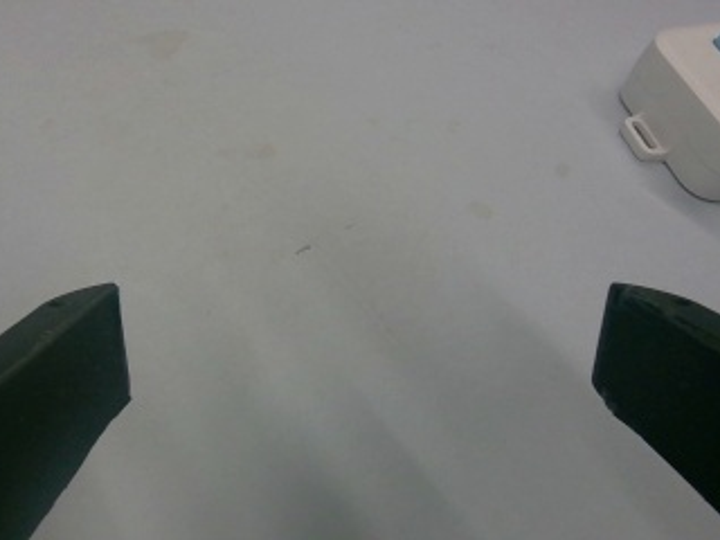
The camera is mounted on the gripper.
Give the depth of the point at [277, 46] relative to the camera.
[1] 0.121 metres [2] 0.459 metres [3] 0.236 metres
[3] 0.236 metres

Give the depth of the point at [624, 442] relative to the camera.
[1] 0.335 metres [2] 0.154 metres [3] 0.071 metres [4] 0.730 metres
[2] 0.154 metres

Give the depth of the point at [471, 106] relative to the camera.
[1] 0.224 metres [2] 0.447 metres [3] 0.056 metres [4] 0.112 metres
[1] 0.224 metres

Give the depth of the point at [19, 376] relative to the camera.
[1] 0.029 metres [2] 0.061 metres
[2] 0.061 metres

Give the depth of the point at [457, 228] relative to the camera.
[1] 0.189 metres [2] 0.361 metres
[1] 0.189 metres

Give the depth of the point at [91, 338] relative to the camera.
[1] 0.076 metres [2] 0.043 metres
[1] 0.076 metres

